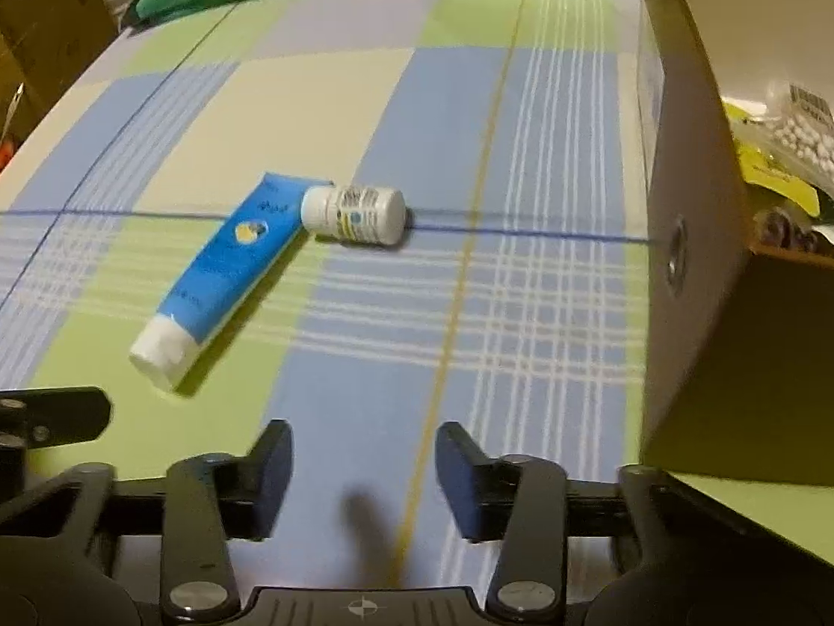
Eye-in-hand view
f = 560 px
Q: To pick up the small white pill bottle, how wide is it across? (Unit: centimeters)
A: 2.7 cm
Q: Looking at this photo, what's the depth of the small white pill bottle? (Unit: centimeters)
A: 26.0 cm
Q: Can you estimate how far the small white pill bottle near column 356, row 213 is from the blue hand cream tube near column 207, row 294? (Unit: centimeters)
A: 7.9 cm
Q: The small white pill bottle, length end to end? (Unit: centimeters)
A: 5.2 cm
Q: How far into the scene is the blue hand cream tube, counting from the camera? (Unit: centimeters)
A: 24.9 cm
